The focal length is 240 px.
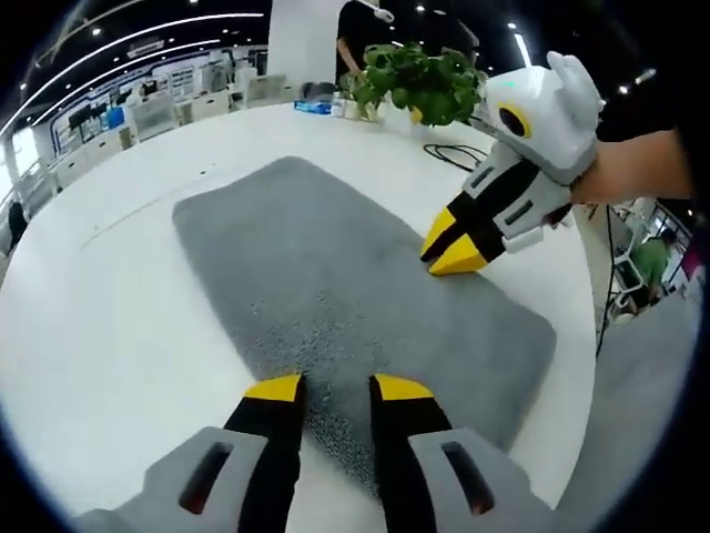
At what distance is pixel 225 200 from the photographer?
22.9 cm

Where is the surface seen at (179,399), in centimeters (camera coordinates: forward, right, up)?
(10.2, -10.6, -8.1)

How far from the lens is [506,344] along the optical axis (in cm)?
14.4

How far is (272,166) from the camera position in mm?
298

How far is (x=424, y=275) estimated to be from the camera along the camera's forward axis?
19.0cm

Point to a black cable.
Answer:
(453, 153)

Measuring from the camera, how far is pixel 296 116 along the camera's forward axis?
621 mm

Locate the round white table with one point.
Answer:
(100, 322)

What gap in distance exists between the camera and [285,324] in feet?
0.465

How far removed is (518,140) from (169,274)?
0.298m

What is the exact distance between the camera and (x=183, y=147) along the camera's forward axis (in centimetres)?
40.0

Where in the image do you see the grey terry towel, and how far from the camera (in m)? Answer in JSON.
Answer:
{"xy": [355, 300], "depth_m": 0.160}

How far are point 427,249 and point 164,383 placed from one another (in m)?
0.229

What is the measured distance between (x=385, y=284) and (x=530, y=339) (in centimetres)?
13.8

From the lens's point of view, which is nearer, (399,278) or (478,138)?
(399,278)

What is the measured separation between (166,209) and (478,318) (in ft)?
1.177

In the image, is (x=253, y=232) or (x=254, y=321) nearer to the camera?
(x=254, y=321)

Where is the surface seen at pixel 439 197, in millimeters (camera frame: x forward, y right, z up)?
(318, 135, 109)

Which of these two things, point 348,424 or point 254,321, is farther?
point 254,321

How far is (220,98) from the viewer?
1643 millimetres
